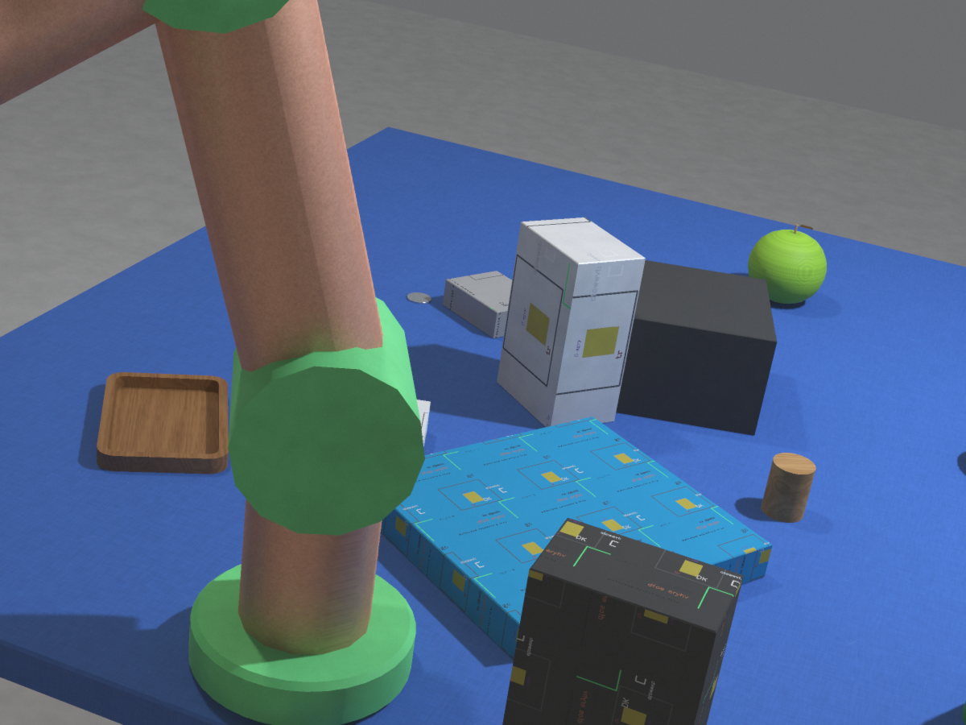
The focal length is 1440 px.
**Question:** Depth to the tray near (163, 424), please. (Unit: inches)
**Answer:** approx. 45.9 inches

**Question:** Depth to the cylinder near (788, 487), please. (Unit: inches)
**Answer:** approx. 45.1 inches

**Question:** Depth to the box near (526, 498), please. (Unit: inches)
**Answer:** approx. 42.6 inches

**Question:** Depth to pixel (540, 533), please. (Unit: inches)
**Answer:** approx. 41.0 inches

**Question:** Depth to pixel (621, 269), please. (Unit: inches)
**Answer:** approx. 47.4 inches

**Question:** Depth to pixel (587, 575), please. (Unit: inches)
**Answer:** approx. 29.9 inches

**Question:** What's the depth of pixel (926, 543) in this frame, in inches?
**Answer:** approx. 45.6 inches

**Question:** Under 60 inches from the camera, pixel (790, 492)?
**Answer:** yes

